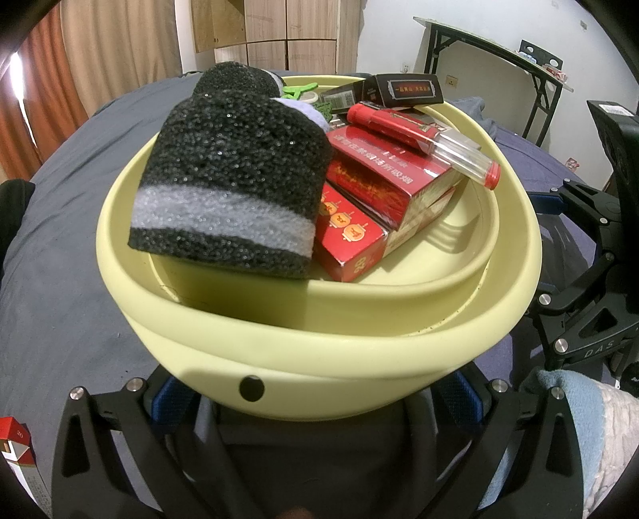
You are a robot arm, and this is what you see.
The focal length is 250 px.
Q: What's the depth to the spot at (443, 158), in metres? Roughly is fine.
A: 0.08 m.
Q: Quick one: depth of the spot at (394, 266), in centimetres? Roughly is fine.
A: 11 cm.
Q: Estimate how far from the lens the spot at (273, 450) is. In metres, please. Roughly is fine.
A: 0.07 m.
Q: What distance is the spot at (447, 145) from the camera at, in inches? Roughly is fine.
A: 3 in.
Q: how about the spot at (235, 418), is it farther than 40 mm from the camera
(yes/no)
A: Yes.
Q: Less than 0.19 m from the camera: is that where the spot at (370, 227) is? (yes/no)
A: Yes.
